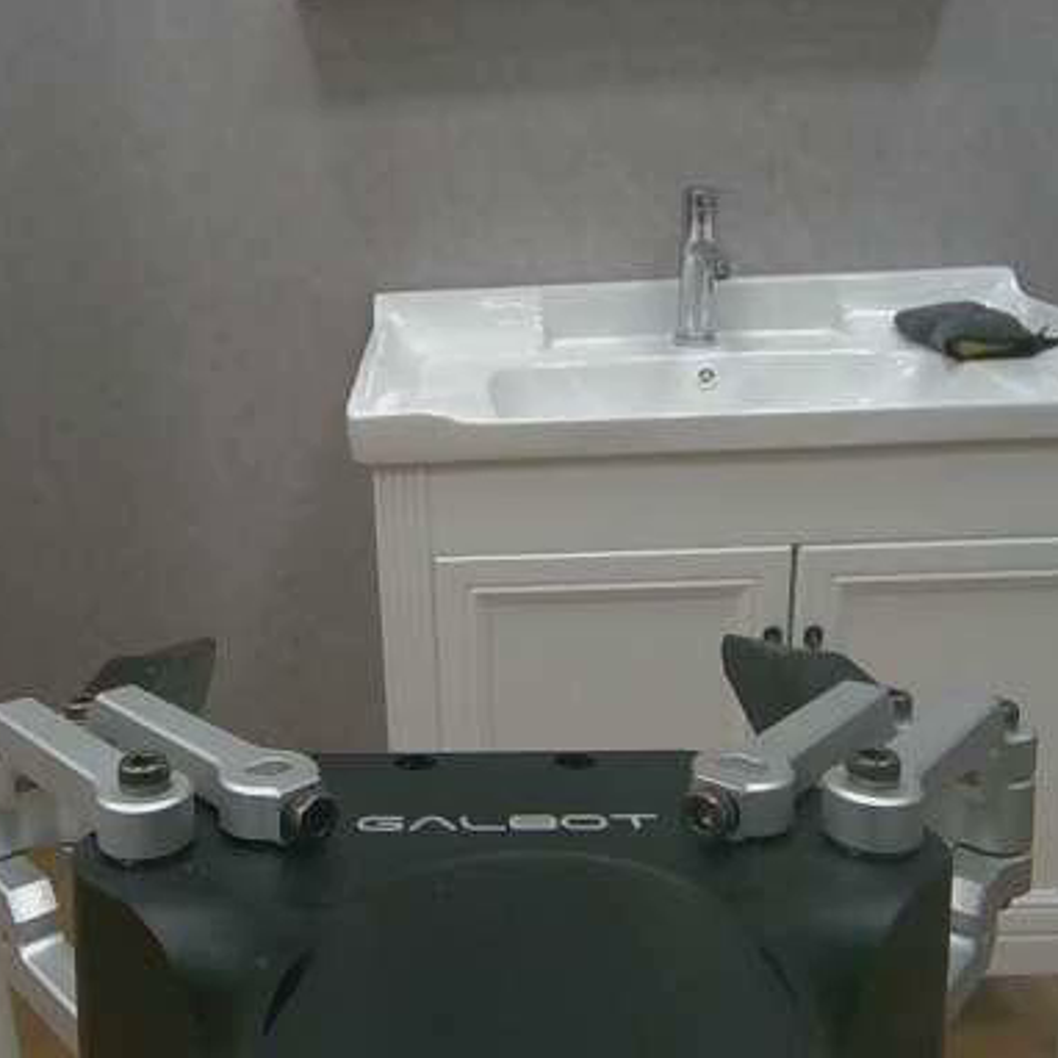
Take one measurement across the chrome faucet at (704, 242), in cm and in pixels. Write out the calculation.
Actual size ≈ 18.9 cm
Opposite edges: (701, 345), (707, 188)
Size in pixels = sqrt((707 - 701)^2 + (345 - 188)^2) = 157 px
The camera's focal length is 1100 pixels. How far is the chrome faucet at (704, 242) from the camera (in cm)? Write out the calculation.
Distance = focal length * actual size / size in pixels = 1100 * 18.9 / 157 = 132.4 cm
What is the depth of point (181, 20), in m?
1.319
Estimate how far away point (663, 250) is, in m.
1.375
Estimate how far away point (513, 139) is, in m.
1.342
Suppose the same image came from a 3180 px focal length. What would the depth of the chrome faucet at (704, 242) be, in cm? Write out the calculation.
Distance = focal length * actual size / size in pixels = 3180 * 18.9 / 157 = 382.8 cm
